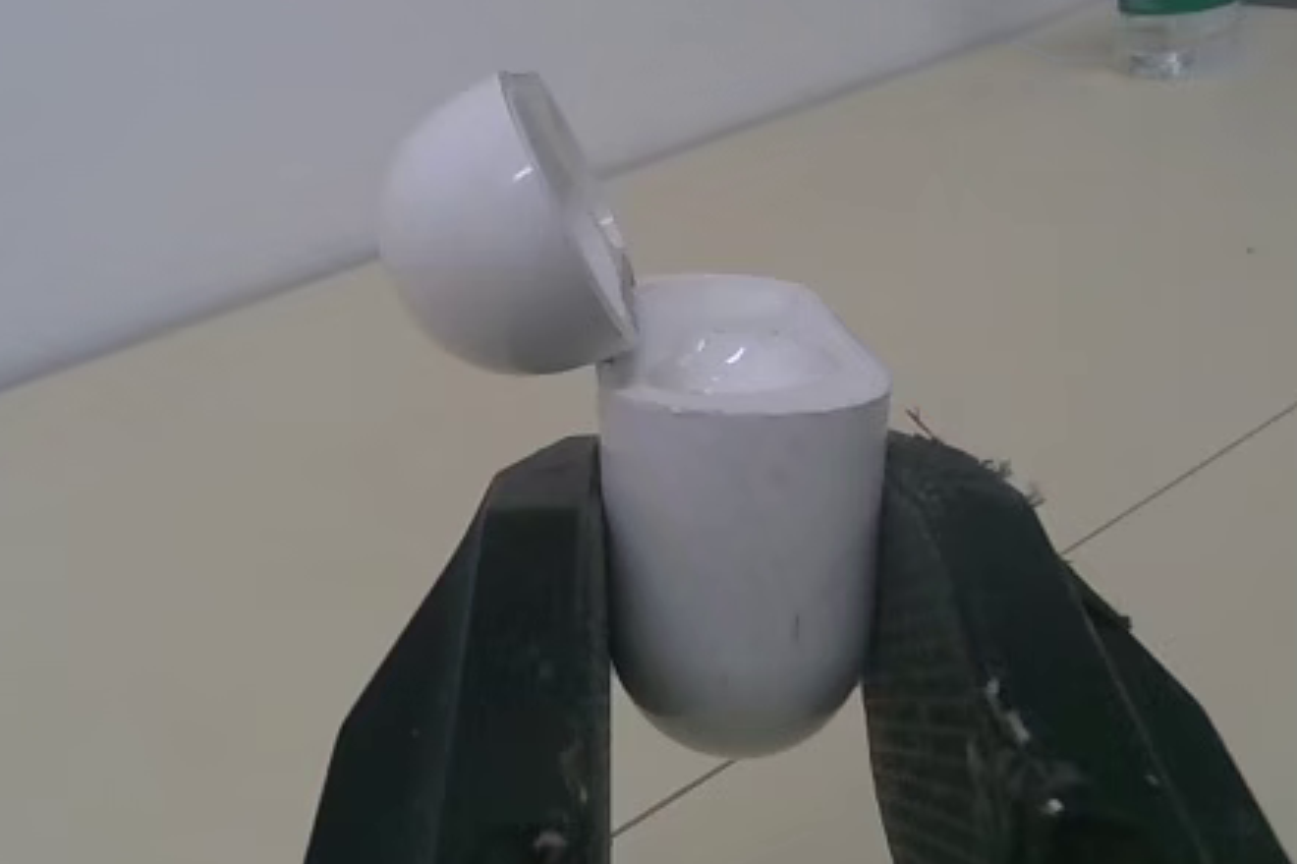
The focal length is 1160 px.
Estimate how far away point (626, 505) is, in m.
0.080
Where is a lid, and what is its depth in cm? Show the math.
Location: (499, 240)
Endpoints: (433, 114), (566, 367)
Apparent size = √((566 - 433)² + (367 - 114)²) = 286 px
Real size ≈ 1.9 cm
Distance from the camera = focal length · real size / apparent size = 1160 · 1.9 / 286 = 7.7 cm
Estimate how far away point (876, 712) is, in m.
0.083
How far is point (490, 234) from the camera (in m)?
0.074
